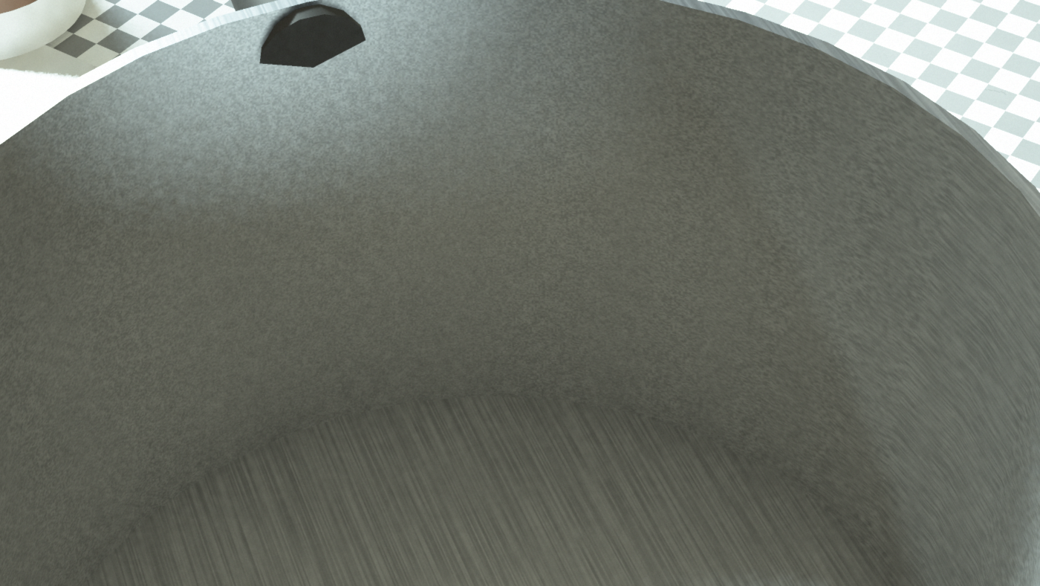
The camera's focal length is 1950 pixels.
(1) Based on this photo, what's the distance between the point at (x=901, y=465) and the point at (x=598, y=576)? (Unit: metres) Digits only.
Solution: 0.068
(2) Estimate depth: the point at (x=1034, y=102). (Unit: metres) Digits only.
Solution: 0.539
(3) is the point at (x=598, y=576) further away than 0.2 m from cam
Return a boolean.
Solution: true
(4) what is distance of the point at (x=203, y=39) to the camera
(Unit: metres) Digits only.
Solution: 0.365
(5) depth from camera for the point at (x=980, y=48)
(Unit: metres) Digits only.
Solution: 0.557
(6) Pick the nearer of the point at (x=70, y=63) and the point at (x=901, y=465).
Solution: point at (x=901, y=465)
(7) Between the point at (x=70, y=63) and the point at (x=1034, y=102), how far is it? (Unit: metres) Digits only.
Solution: 0.268
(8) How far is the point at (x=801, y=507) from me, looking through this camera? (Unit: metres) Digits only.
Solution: 0.425
